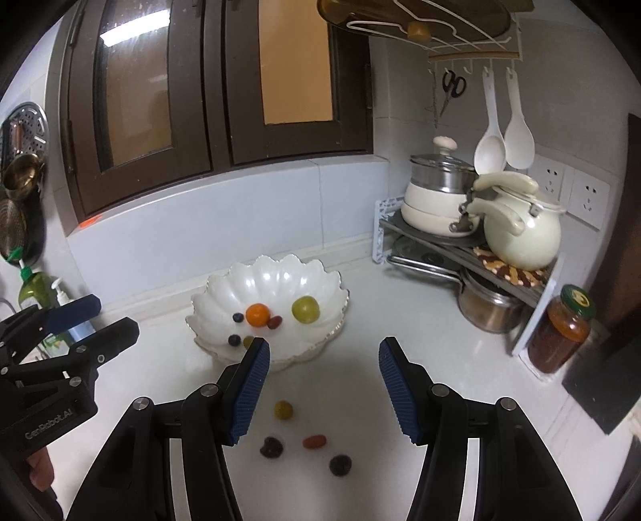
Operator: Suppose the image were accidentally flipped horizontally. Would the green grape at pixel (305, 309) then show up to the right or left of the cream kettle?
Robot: right
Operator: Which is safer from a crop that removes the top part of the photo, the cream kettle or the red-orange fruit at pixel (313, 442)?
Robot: the red-orange fruit
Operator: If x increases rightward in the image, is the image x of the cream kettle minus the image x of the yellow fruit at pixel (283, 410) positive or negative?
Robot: positive
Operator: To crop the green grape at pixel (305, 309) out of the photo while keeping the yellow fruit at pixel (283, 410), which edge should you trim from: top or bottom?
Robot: top
